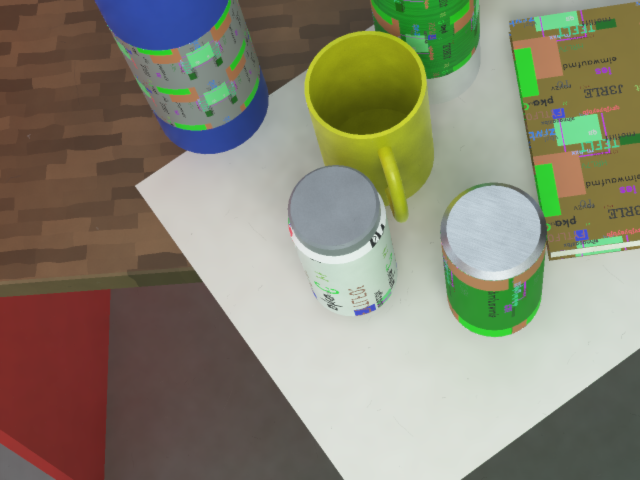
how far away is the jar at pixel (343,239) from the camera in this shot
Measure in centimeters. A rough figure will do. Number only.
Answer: 81
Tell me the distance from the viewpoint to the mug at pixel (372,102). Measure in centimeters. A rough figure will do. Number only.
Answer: 97
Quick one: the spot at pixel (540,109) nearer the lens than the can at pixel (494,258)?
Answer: no
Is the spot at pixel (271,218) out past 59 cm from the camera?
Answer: yes
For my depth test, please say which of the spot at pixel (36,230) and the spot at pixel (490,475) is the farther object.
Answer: spot at pixel (490,475)
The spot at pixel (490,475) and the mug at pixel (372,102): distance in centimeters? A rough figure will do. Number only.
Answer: 78
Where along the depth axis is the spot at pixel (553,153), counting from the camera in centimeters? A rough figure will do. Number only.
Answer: 93
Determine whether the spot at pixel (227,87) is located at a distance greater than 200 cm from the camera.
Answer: no
